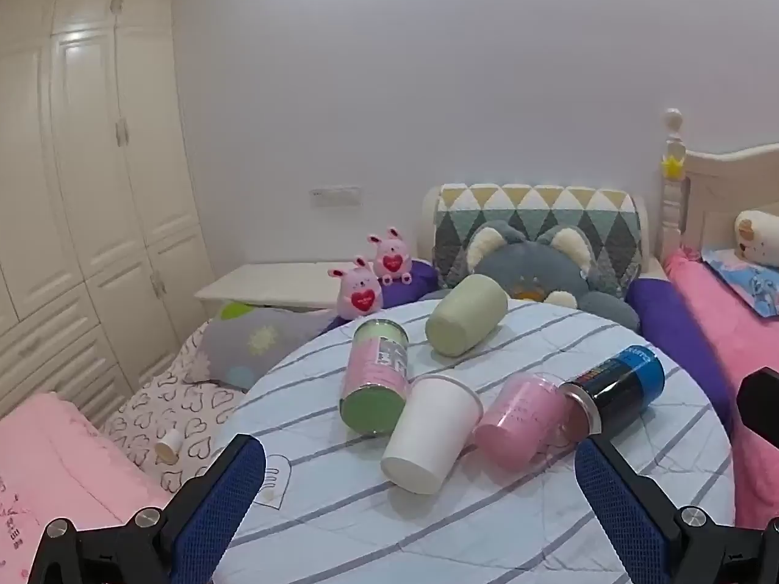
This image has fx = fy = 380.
What's your best estimate of how long the green cup near x=466, y=313 is? Write numbers in words. Answer: One hundred twenty-four millimetres.
Is the white cup near x=430, y=432 more than 40 millimetres wide, edge to edge? Yes or no? Answer: Yes.
Would you mind estimating how wide the green cup near x=466, y=313 is? Write numbers in words. Answer: Seventy-six millimetres.
What's the span of the white cup near x=430, y=432 along its longest direction? Write numbers in words. Answer: One hundred one millimetres.
which one is more distant the dark can or the green cup near x=466, y=313 Answer: The green cup.
Find the distance between the pink cup near x=518, y=422 and the camera. Write numbers in words. Answer: Two hundred ninety millimetres.
